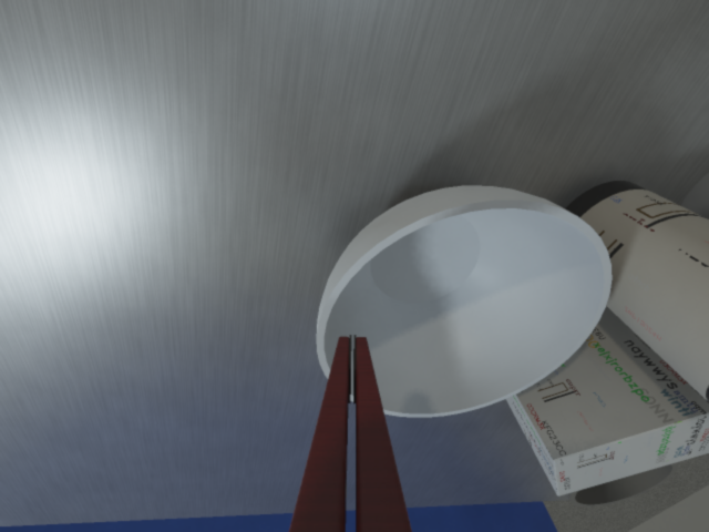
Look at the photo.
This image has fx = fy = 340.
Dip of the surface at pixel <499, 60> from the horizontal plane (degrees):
0°
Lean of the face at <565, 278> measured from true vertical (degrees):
19°
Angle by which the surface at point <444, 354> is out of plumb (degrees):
28°
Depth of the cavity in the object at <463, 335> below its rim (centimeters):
6.9 cm
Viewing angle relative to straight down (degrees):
36°
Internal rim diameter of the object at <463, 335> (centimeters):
14.6 cm
